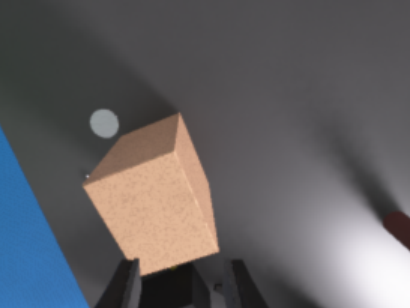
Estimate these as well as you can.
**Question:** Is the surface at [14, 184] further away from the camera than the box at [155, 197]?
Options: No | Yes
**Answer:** Yes

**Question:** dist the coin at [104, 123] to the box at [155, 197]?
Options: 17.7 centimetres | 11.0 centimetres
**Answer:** 11.0 centimetres

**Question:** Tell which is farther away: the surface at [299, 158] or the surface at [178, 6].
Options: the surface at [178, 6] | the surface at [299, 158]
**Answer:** the surface at [299, 158]

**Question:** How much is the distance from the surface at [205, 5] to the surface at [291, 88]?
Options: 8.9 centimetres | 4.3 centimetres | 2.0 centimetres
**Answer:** 8.9 centimetres

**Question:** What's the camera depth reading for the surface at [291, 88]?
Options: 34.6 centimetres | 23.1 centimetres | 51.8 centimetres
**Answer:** 23.1 centimetres

